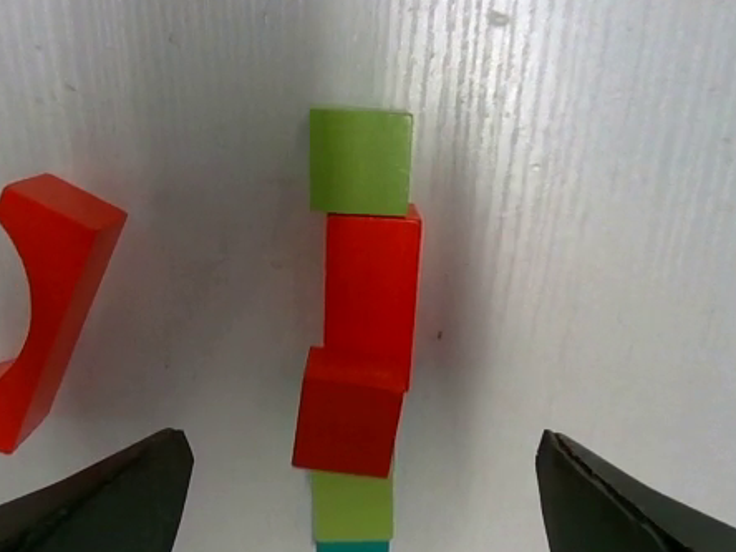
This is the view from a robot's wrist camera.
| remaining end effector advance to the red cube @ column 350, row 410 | 1 centimeter |
